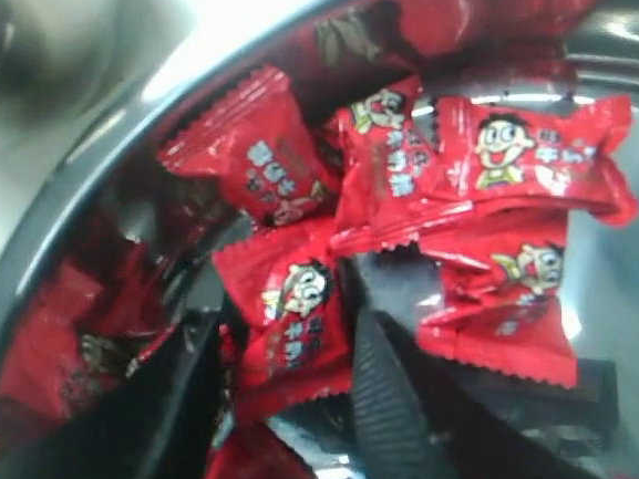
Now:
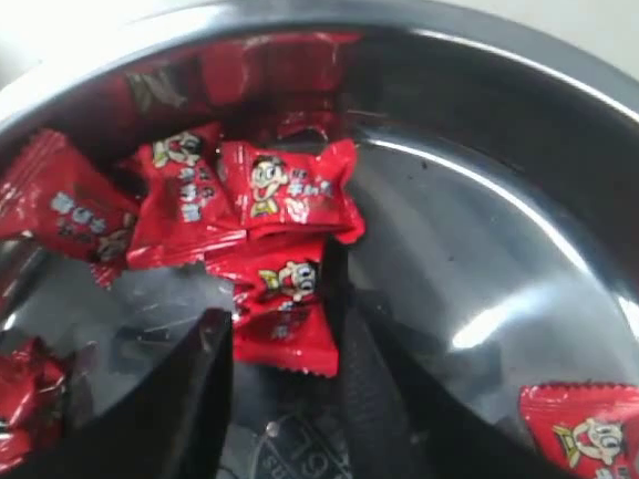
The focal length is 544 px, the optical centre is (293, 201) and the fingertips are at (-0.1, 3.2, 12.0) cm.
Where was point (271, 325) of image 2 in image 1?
[499, 320]
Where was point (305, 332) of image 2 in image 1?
[539, 332]
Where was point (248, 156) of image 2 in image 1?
[471, 114]
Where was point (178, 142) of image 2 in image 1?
[380, 102]
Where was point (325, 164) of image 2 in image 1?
[580, 125]
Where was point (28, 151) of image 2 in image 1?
[244, 86]
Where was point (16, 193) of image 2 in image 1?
[217, 130]
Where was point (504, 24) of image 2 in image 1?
out of view
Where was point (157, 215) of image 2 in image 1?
[362, 190]
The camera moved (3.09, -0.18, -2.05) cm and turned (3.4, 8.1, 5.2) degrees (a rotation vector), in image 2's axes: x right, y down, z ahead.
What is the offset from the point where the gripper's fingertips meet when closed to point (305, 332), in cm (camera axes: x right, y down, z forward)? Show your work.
In image 1: (539, 332)
Lens distortion: small
Without the rotation = (539, 332) rotated by (-3.4, -8.1, -5.2) degrees = (466, 340)
Parallax in x = 466 - 305 = 161 px
Pixels from centre = 466 - 293 = 173 px
Depth = (focal length × move right - pixels from centre × move ahead) / parallax = (544 × 3.09 - 173 × (-2.05)) / 161 = (1680.96 - (-354.65)) / 161 = 2035.61 / 161 = 12.6 cm
Right of the camera = (x - centre x) × depth / focal length = (305 - 293) × 12.6 / 544 = 0.3 cm
Down from the camera = (y - centre y) × depth / focal length = (332 - 201) × 12.6 / 544 = 3.0 cm
From the fingertips = (right, down, depth) - fingertips = (0.3, 3.0, 12.6) - (-0.1, 3.2, 12.0) = (0.4, -0.2, 0.6) cm
Between the fingers? maybe
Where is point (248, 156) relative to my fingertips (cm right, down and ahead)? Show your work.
In image 1: (471, 114)
Lens distortion: small
Without the rotation = (471, 114) rotated by (-3.4, -8.1, -5.2) degrees = (381, 138)
Parallax in x = 381 - 248 = 133 px
Pixels from centre = 381 - 293 = 88 px
Depth = (focal length × move right - pixels from centre × move ahead) / parallax = (544 × 3.09 - 88 × (-2.05)) / 133 = (1680.96 - (-180.4)) / 133 = 1861.36 / 133 = 14.0 cm
Right of the camera = (x - centre x) × depth / focal length = (248 - 293) × 14.0 / 544 = -1.2 cm
Down from the camera = (y - centre y) × depth / focal length = (156 - 201) × 14.0 / 544 = -1.2 cm
From the fingertips = (right, down, depth) - fingertips = (-1.2, -1.2, 14.0) - (-0.1, 3.2, 12.0) = (-1.1, -4.4, 2.0) cm
Between the fingers? no
